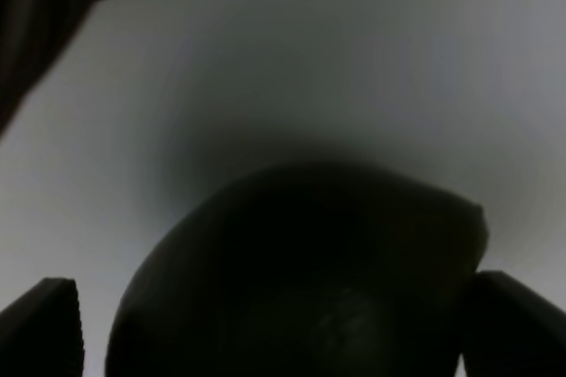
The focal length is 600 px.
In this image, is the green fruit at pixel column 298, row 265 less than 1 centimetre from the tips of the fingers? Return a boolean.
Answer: false
